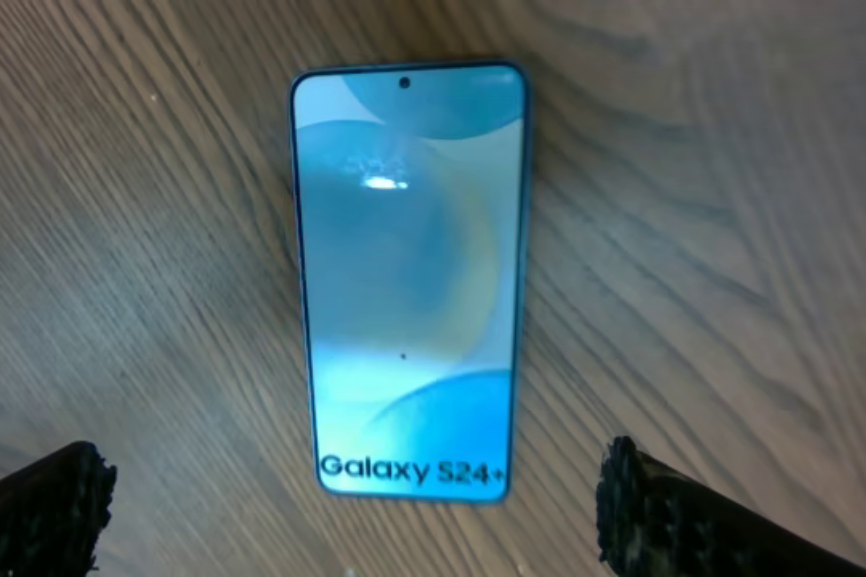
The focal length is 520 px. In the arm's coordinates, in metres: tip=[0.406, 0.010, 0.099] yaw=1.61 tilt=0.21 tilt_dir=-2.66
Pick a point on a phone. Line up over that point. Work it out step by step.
Phone: pixel (411, 130)
Spot straight below the gripper: (383, 318)
Offset right in the picture ~ 0.009 m
Offset up in the picture ~ 0.064 m
Picture right, in the arm's axes = (cos(yaw), sin(yaw)) = (cos(1.61), sin(1.61)) = (-0.039, 0.999)
Picture up, in the arm's axes = (-sin(yaw), cos(yaw)) = (-0.999, -0.039)
Move = offset right * picture right + offset up * picture up = 0.009 * (-0.039, 0.999) + 0.064 * (-0.999, -0.039) = (-0.064, 0.006) m
Target = tip + move = (0.406, 0.010) + (-0.064, 0.006) = (0.342, 0.016) m
Distance to move = sqrt((-0.064)**2 + 0.006**2) = 0.064 m
Lined up before moving (within 0.02 m)? 0.064 >= 0.02, so no
